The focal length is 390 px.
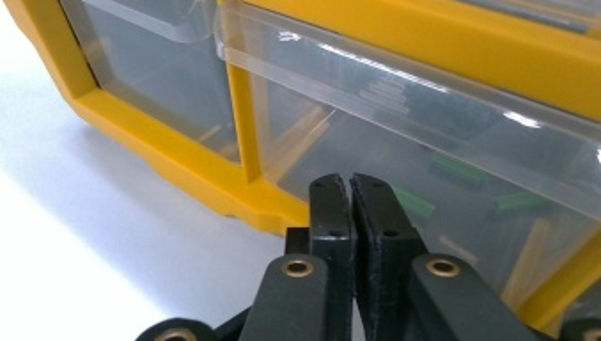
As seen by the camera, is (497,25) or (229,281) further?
(229,281)

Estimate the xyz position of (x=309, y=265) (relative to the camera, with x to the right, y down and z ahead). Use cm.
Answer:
(0.2, 1.8, 7.3)

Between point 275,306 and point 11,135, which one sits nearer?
point 275,306

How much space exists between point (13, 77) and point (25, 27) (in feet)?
0.35

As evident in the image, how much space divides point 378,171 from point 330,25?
41mm

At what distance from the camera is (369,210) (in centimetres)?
8.8

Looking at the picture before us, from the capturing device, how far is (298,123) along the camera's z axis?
0.14 meters

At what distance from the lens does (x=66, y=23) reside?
0.20 meters

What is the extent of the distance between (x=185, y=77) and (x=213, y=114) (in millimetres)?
19

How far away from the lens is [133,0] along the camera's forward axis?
0.437 feet

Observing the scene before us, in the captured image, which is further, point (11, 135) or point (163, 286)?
point (11, 135)

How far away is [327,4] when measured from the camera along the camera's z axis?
9.3 cm

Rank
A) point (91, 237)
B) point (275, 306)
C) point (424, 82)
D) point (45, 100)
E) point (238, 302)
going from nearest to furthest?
point (275, 306)
point (424, 82)
point (238, 302)
point (91, 237)
point (45, 100)

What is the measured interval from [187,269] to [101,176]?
0.263 feet

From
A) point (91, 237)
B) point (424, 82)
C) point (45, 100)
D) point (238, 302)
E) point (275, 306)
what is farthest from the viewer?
point (45, 100)

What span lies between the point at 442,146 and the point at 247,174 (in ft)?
0.32

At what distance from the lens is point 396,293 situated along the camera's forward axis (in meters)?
0.08

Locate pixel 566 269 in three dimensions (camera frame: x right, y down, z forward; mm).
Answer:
(73, 27, 102)

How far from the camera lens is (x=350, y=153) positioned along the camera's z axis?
0.11 m

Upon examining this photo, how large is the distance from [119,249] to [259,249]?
0.06 meters

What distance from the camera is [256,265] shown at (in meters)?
0.17

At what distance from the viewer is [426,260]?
73 mm

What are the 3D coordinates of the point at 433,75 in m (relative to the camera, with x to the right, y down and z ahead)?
(0.031, -0.022, 0.088)
